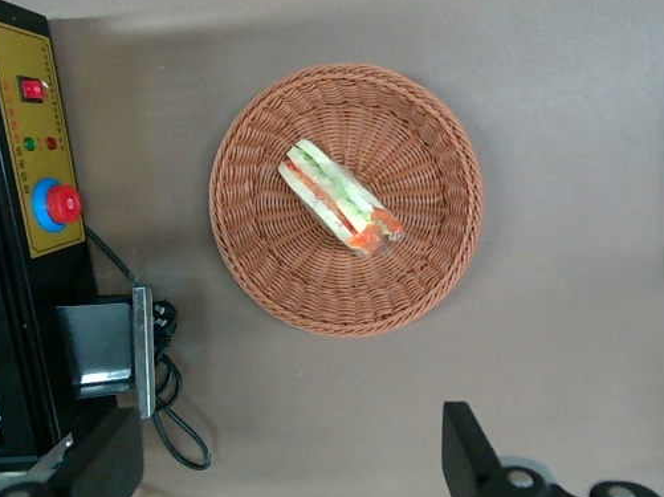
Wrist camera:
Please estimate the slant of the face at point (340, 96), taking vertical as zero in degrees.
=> approximately 31 deg
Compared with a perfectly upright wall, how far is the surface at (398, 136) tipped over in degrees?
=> approximately 89 deg
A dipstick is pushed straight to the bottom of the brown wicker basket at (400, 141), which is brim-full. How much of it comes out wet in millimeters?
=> approximately 45 millimeters
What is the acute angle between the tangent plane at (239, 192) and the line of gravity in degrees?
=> approximately 35 deg
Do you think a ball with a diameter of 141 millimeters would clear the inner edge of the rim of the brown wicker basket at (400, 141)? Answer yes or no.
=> yes
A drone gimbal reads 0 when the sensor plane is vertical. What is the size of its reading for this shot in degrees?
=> approximately 77 deg
